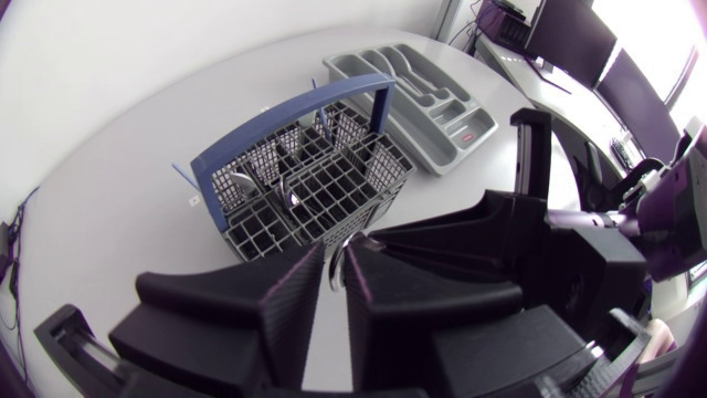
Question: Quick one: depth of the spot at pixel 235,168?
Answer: I'd estimate 26.3 cm.

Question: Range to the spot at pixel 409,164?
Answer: The depth is 29.4 cm.

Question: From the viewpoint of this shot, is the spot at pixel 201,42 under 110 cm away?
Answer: Yes.

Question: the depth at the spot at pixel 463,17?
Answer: It's 110.6 cm away.

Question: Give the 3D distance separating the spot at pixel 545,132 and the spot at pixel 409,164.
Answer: Somewhere around 19.6 cm.

